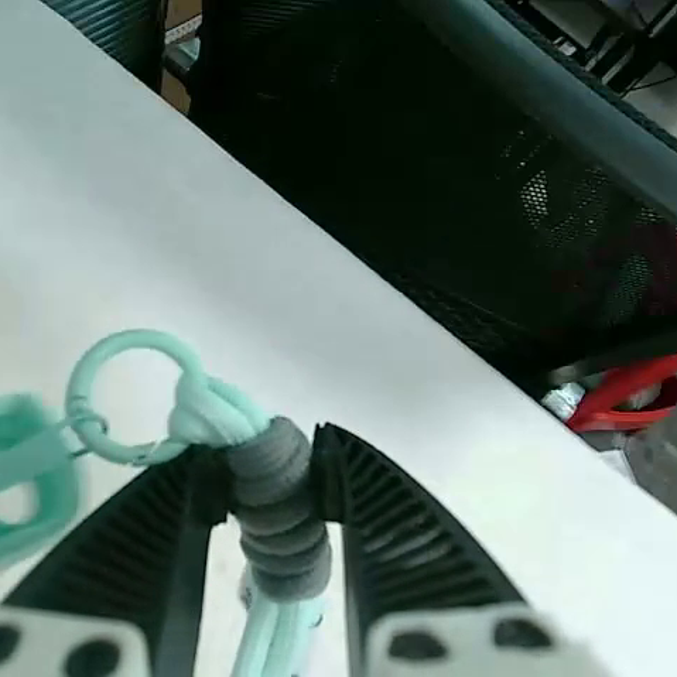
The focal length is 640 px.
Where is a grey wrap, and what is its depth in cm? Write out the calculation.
Position in the image: (283, 532)
Edges: (237, 518), (312, 504)
Span in pixels = √((312 − 237)² + (518 − 504)²) = 76 px
Real span ≈ 1.5 cm
Distance = focal length × real span / span in pixels = 640 × 1.5 / 76 = 12.6 cm
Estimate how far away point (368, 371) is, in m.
0.401
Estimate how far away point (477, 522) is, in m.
0.379
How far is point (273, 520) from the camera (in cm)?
12.3
